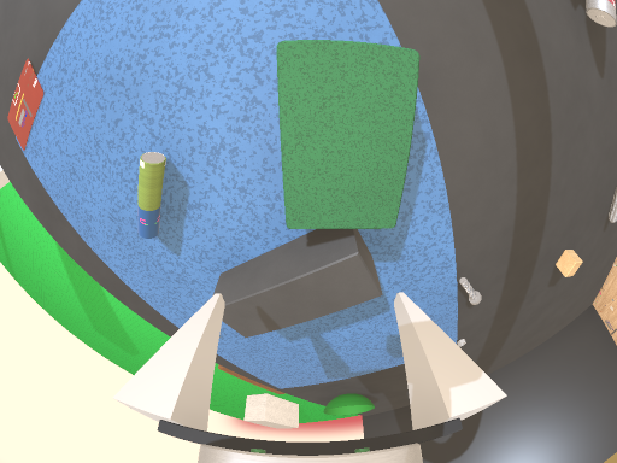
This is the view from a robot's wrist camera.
(1) From the camera, how far is the cube seen at (x=569, y=263)? Answer in a sentence.
Solution: I'd say 18.4 cm.
(2) How far left/right must the TCP travel to sit in line with the cube seen at (x=569, y=263)? Tell me briefly.
Solution: 34.6 cm right.
(3) Along the approach vector, what's the offset from the TCP to the bolt seen at (x=474, y=296)? Answer in a sentence.
Solution: That'd be 5.1 cm.
